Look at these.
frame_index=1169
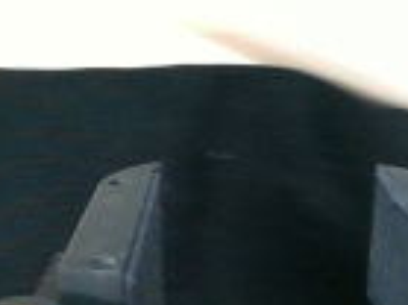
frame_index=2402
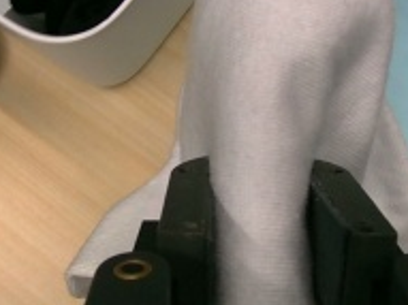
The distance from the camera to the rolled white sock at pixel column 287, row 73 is 8.8 centimeters.
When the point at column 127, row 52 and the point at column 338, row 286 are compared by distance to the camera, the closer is the point at column 338, row 286.
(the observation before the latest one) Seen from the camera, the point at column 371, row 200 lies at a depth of 13.7 centimeters.
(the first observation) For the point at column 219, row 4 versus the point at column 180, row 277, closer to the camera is the point at column 180, row 277.
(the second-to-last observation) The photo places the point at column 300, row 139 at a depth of 14.5 centimeters.
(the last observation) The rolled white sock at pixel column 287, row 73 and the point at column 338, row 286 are 4.0 centimeters apart.
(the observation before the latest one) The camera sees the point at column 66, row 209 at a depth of 15.2 centimeters.
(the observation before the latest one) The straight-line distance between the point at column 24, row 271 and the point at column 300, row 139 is 7.1 centimeters.
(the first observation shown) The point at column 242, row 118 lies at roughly 15.1 centimeters from the camera.
